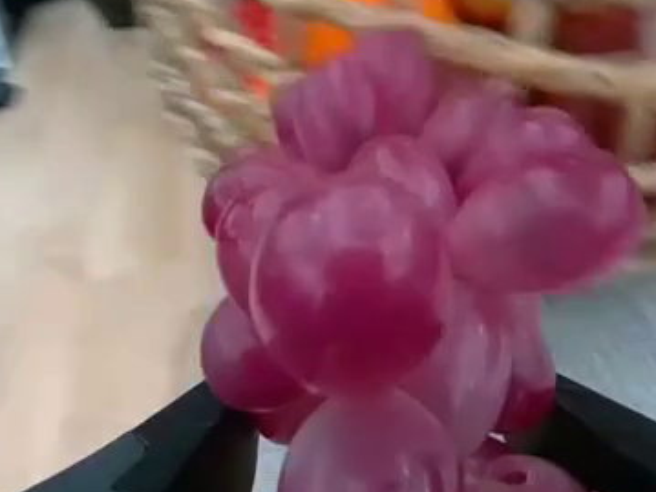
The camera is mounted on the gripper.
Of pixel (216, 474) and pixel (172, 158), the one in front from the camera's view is pixel (216, 474).
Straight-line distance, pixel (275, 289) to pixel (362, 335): 11 millimetres.
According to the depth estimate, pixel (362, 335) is 63 millimetres from the camera.
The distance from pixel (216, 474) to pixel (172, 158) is 278 millimetres.
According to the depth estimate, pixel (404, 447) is 63 millimetres from the camera.
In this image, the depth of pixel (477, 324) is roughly 72 millimetres.
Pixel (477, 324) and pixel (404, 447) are 18 millimetres apart.
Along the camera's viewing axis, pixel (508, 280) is 71 millimetres out.
